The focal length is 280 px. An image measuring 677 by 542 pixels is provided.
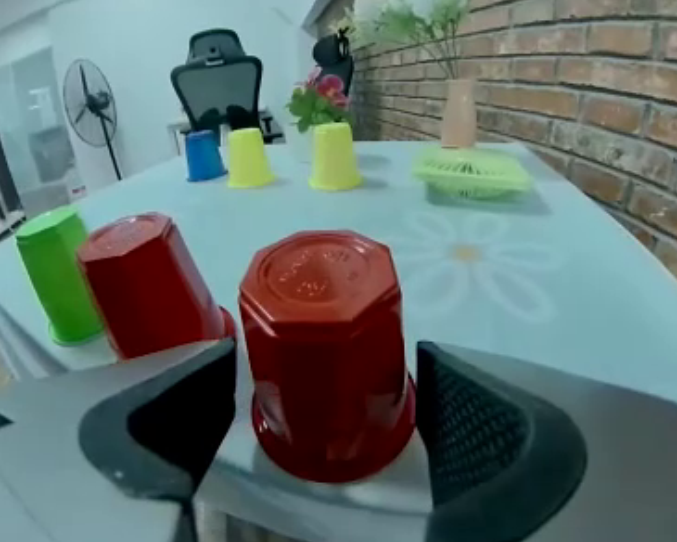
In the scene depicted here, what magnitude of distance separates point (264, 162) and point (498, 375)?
388 mm

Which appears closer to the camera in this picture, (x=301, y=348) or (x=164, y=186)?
(x=301, y=348)

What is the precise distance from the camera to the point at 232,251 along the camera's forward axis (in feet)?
0.78

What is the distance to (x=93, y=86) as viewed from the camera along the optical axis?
1538 mm

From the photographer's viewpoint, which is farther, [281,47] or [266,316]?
[281,47]

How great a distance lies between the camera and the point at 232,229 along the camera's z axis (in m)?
0.27

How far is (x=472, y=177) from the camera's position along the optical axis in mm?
261

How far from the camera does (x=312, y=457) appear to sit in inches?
3.43

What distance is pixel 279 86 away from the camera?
219.8 cm

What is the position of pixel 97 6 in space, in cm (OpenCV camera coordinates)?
(-223.5, -228.4, 130.2)

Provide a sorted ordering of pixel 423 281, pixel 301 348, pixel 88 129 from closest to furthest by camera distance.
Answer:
pixel 301 348
pixel 423 281
pixel 88 129

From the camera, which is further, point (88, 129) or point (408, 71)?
point (88, 129)

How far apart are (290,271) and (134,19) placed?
3.18 m

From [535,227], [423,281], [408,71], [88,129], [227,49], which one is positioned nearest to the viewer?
[423,281]

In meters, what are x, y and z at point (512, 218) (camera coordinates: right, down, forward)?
(0.174, -0.046, 0.253)

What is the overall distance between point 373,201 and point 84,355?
11.56 inches

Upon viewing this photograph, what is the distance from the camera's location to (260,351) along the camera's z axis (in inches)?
2.90

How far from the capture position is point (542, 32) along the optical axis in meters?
0.34

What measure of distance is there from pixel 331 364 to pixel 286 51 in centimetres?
283.5

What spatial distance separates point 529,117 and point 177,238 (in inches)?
25.54

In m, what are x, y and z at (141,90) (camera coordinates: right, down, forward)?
(-1.850, -1.606, 1.901)

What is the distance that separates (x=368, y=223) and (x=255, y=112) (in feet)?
5.33

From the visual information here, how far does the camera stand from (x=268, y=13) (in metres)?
1.79
